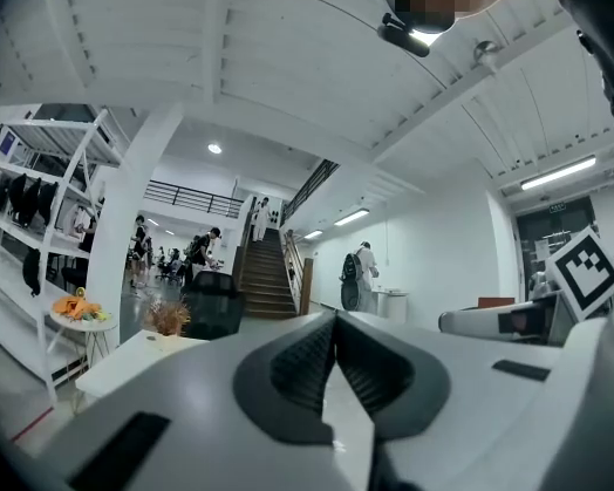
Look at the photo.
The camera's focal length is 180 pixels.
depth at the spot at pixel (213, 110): 140 cm
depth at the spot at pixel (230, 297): 132 cm
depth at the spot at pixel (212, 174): 631 cm
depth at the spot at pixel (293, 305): 360 cm
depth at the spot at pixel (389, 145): 163 cm
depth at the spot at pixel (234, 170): 662 cm
